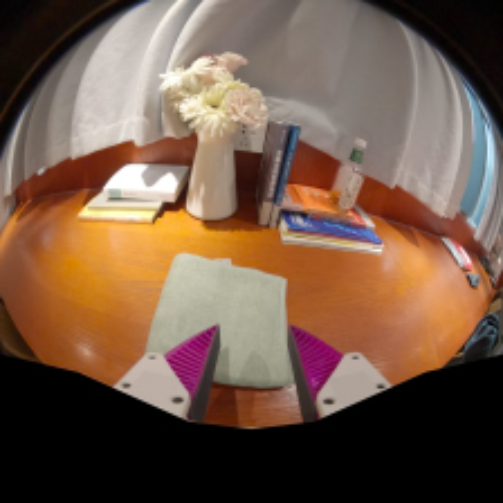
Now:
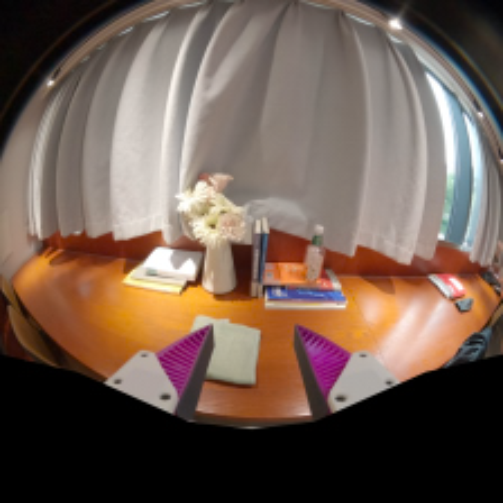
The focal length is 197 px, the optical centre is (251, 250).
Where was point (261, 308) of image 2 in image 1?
[277, 243]
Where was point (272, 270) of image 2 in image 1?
[288, 192]
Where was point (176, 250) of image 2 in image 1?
[152, 164]
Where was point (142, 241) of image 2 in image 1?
[108, 158]
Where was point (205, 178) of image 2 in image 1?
[208, 55]
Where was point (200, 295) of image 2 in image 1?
[183, 222]
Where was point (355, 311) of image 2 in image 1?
[391, 259]
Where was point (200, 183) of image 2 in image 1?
[201, 59]
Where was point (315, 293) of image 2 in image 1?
[346, 228]
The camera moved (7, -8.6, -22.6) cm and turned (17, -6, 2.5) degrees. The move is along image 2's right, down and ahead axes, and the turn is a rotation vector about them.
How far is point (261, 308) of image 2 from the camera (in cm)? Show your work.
Same point in image 1: (277, 243)
Lens distortion: small
With the camera's turn undone = (277, 243) rotated by (-17, 6, -2.5) degrees = (301, 301)
Parallax in x = 301 - 261 = 40 px
Pixels from centre = 301 - 251 = 50 px
Depth = (focal length * move right - pixels from centre * move ahead) / parallax = (197 * 7 - 50 * (-22.6)) / 40 = (1379 - (-1130)) / 40 = 2509 / 40 = 62.7 cm
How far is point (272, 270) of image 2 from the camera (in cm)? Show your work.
Same point in image 1: (288, 192)
Lens distortion: small
With the camera's turn undone = (288, 192) rotated by (-17, 6, -2.5) degrees = (307, 249)
Parallax in x = 307 - 272 = 35 px
Pixels from centre = 307 - 251 = 56 px
Depth = (focal length * move right - pixels from centre * move ahead) / parallax = (197 * 7 - 56 * (-22.6)) / 35 = (1379 - (-1265.6)) / 35 = 2644.6 / 35 = 75.6 cm
